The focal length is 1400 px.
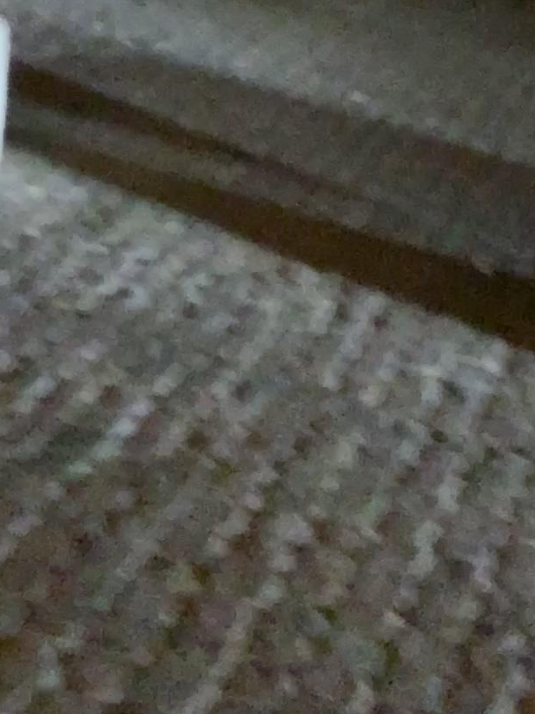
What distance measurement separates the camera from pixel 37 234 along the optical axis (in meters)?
3.58

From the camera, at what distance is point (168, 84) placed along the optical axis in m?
4.89

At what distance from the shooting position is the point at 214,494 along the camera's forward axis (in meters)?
2.60

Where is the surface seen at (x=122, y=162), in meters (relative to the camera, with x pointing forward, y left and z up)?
(4.15, 0.43, 0.58)

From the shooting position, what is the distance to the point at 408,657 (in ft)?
7.39

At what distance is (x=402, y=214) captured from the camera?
4083mm

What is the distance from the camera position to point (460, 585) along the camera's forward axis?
2.46 m

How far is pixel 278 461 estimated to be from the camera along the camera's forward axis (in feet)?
9.03

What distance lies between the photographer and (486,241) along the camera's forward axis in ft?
13.1

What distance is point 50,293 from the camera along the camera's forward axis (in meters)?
3.28

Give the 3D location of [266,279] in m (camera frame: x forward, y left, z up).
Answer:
(3.55, 0.00, 0.19)
